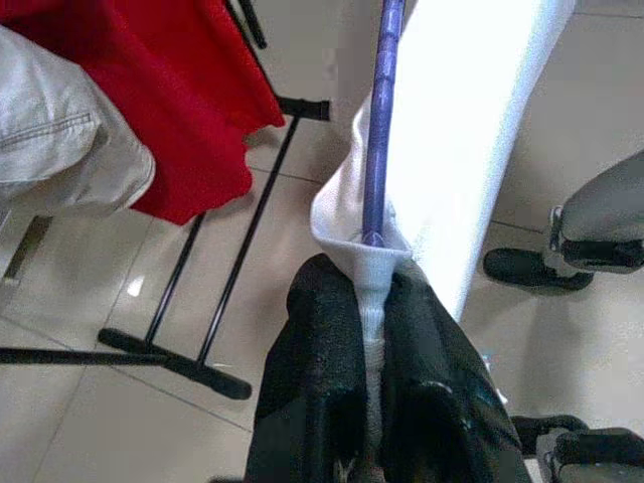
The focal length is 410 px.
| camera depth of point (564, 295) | 75.9 centimetres |
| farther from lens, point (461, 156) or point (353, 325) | Point (461, 156) |
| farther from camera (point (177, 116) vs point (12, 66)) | Point (177, 116) |
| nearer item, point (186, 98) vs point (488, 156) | Point (488, 156) |
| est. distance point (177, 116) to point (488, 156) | 56.6 centimetres |
